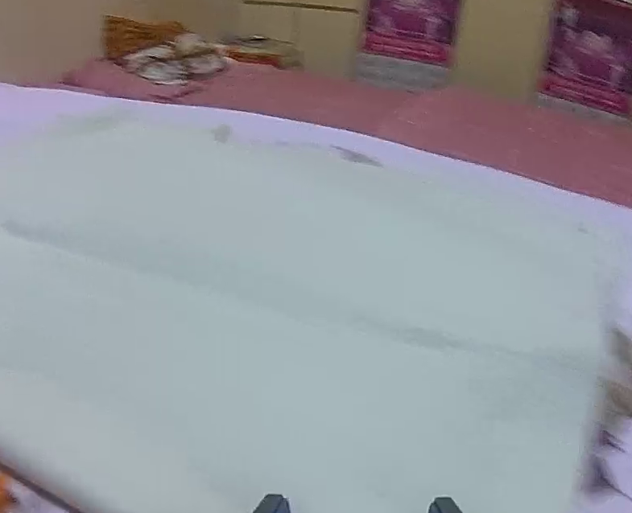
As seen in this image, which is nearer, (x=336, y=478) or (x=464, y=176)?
(x=336, y=478)

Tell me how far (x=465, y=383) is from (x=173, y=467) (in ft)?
0.30

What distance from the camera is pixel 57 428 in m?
0.17

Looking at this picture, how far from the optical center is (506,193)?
352 millimetres

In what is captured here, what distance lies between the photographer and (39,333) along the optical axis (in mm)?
213

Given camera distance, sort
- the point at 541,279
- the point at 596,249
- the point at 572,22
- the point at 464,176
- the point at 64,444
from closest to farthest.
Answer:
the point at 64,444 → the point at 541,279 → the point at 596,249 → the point at 464,176 → the point at 572,22

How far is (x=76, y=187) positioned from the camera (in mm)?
324

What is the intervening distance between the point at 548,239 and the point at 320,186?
122 millimetres

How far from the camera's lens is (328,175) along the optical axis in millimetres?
336

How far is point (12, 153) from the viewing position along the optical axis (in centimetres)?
37.4

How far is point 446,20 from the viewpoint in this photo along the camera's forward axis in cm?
225.3

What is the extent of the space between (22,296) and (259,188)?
133mm

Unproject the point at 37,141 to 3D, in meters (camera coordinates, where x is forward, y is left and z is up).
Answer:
(0.391, 0.197, 0.089)

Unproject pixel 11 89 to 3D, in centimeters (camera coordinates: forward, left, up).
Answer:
(55.6, 31.5, 18.7)

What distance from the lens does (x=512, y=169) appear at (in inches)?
46.64

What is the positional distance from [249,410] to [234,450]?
0.01 metres

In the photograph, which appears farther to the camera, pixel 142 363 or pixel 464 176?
pixel 464 176

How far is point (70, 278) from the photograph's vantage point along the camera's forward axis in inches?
9.40

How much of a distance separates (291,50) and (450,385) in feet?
8.21

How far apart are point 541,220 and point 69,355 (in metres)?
0.24

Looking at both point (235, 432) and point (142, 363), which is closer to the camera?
point (235, 432)

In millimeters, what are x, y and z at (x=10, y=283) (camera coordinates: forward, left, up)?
(243, 136, -6)

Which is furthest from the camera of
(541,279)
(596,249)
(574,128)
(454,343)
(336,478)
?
(574,128)
